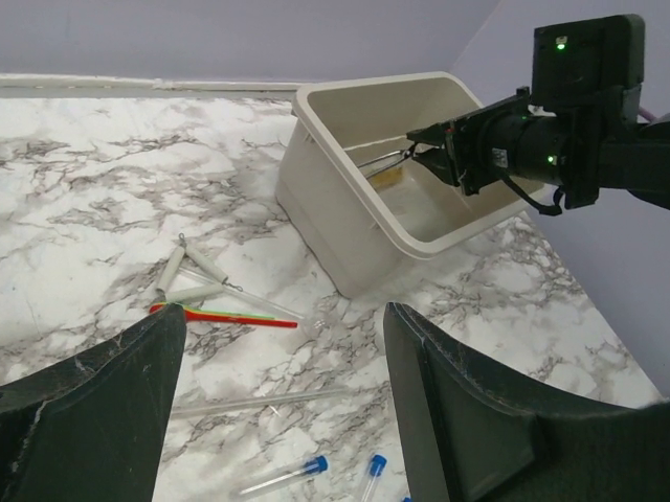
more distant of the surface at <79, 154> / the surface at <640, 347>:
The surface at <640, 347>
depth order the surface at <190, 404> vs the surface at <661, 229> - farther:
The surface at <661, 229>
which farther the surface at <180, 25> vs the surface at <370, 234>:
The surface at <180, 25>
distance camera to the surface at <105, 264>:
41.3 cm
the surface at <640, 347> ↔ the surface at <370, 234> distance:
55.8 cm
